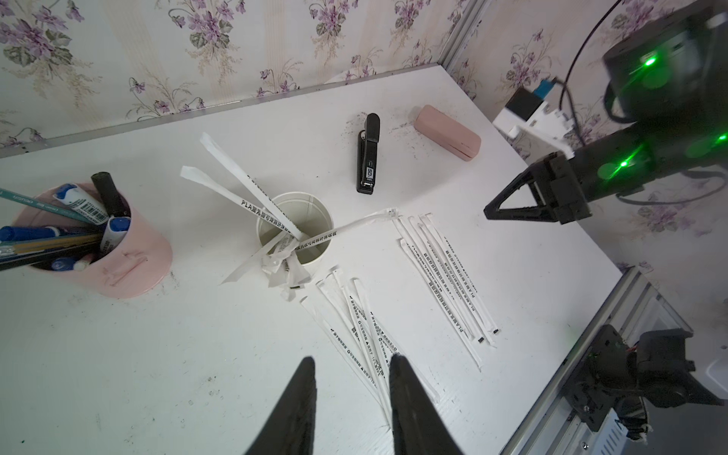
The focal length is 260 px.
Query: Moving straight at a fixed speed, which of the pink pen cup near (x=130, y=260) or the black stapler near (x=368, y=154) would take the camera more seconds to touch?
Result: the black stapler
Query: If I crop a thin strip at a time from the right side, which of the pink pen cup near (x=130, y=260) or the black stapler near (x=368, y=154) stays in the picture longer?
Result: the pink pen cup
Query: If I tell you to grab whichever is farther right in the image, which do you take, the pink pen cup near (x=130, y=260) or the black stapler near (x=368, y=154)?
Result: the black stapler
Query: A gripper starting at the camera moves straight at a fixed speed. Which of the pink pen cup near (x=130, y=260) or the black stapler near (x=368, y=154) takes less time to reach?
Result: the pink pen cup
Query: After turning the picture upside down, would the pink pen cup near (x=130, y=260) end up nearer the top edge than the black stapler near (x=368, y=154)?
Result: yes
